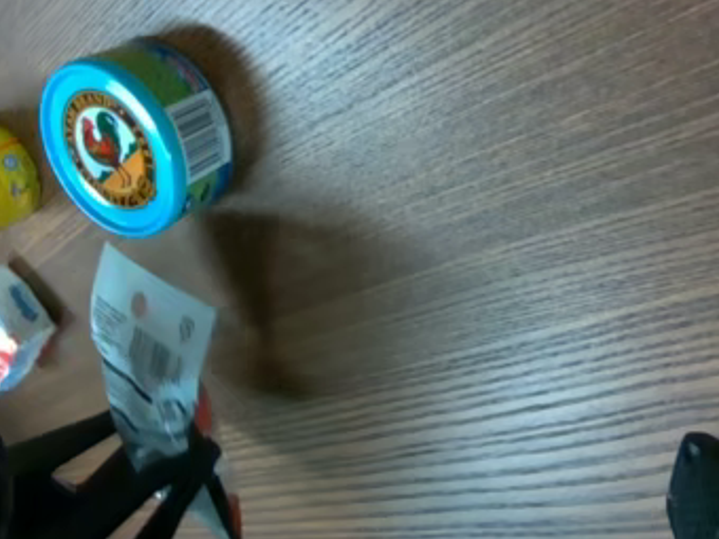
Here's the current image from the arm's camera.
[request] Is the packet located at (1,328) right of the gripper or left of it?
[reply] left
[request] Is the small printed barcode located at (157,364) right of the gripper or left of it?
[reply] left
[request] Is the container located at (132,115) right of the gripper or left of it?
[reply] left
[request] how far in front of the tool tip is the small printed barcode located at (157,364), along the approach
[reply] 130 mm
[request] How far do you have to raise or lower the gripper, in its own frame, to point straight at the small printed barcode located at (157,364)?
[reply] 82 mm down
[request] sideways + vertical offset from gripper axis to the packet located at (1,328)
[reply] 190 mm left; 145 mm down
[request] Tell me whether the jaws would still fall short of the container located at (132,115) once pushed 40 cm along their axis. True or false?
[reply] false
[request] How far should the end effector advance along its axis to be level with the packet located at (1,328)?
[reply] 244 mm
